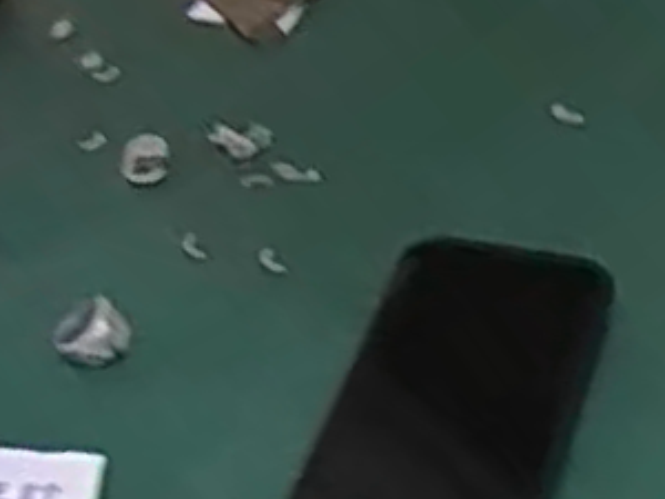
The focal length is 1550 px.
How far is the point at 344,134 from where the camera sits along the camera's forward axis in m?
0.702

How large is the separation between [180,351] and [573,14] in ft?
0.954

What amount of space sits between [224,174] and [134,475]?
16.0cm

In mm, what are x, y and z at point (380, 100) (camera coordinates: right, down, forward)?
(22, -69, 714)

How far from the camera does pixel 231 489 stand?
1.675 feet

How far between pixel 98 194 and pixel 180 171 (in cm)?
3.5

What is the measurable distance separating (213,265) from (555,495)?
0.552ft

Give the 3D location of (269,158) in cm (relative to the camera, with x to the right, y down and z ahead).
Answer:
(-2.6, -3.8, 64.8)

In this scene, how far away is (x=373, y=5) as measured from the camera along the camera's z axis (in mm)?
736

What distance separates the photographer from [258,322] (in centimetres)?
57.6

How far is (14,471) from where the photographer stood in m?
0.519

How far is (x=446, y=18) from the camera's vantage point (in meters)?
0.737

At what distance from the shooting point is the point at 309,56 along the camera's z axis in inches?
28.33

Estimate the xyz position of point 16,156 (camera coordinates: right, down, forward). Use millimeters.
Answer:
(-133, -39, 651)

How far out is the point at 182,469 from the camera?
523 millimetres

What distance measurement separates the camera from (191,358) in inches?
22.32
